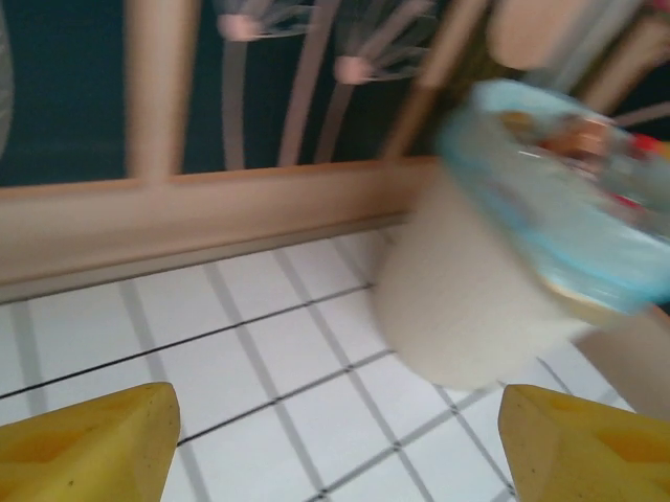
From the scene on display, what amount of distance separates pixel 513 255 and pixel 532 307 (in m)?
0.059

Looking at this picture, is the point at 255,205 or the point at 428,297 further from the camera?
the point at 255,205

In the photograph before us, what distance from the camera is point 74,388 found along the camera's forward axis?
1.252 feet

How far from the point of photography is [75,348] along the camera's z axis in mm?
405

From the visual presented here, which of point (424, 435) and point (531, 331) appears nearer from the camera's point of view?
point (531, 331)

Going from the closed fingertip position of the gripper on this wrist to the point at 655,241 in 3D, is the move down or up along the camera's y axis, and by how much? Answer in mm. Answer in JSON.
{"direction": "up", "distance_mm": 43}

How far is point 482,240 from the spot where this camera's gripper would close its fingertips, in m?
0.324

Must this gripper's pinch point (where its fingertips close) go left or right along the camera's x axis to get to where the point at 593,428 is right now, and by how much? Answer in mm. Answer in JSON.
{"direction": "right", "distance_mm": 43}

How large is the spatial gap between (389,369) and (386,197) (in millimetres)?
316

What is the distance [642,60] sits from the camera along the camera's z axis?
23.21 inches

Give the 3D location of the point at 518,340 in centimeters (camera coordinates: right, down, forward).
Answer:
(19.0, 8.9, 42.1)

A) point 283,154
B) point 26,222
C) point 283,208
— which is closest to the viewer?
point 26,222

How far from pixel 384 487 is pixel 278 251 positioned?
321 millimetres

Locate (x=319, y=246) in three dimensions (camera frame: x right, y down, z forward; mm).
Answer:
(-20, -11, 622)

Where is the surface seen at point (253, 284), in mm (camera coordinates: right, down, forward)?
(-102, 41, 532)

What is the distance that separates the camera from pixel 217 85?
1.314ft

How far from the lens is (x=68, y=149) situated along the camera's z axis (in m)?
0.373

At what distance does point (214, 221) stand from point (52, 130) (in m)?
0.216

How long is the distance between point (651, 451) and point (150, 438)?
90 mm

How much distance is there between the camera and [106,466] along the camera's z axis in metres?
0.067

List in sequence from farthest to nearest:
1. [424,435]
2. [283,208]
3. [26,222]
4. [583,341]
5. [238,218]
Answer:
[583,341] → [283,208] → [238,218] → [424,435] → [26,222]

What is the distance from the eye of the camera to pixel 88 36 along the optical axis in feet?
1.034

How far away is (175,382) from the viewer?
0.417 meters

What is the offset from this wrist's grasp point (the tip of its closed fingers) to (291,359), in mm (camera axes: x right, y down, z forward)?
(-49, 88, 385)

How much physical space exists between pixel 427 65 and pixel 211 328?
421 millimetres

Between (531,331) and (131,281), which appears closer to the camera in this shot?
(531,331)

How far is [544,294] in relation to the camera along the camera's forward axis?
36.5 cm
